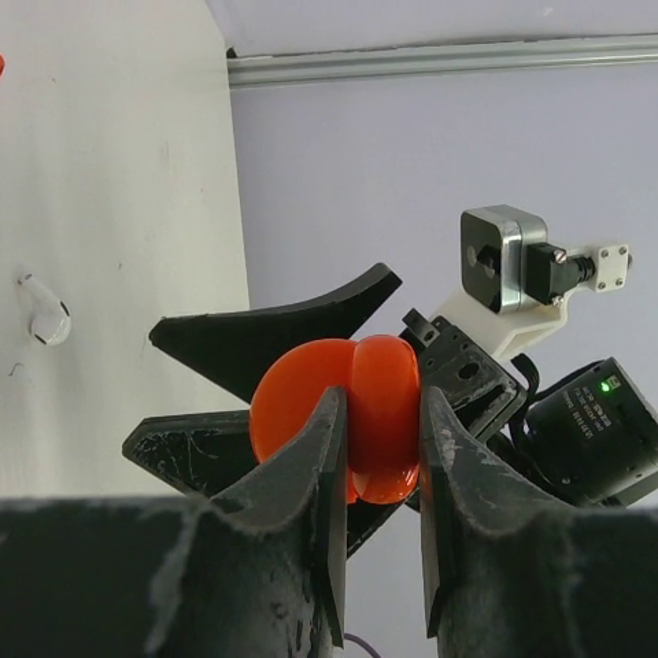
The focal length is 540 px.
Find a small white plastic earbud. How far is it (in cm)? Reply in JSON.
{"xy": [51, 321], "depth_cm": 24.1}
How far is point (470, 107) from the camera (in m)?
0.796
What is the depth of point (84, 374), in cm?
28.0
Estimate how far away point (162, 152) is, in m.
0.433
